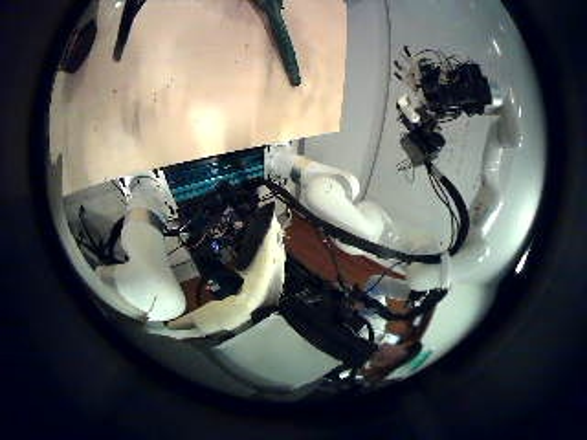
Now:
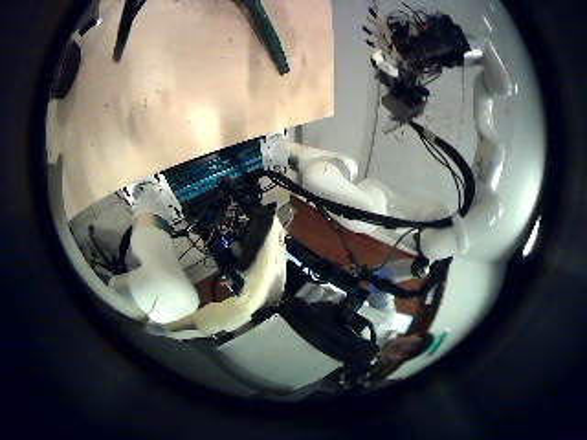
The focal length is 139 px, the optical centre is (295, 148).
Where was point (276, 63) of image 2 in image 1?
[288, 74]
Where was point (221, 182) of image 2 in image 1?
[219, 186]
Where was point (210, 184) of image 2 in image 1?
[208, 187]
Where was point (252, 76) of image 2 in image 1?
[263, 85]
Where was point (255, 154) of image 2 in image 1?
[258, 162]
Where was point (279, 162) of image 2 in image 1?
[281, 172]
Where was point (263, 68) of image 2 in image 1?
[275, 78]
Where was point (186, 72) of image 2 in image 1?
[197, 72]
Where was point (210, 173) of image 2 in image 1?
[209, 176]
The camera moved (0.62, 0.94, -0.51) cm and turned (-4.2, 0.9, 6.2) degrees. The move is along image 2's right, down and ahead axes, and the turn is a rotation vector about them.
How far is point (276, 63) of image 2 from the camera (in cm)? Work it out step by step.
Match in image 1: (288, 74)
Lens distortion: too large to triangulate
Depth ≈ 39.9 cm
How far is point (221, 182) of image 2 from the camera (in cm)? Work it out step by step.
Match in image 1: (219, 186)
Lens distortion: too large to triangulate
Depth ≈ 40.7 cm
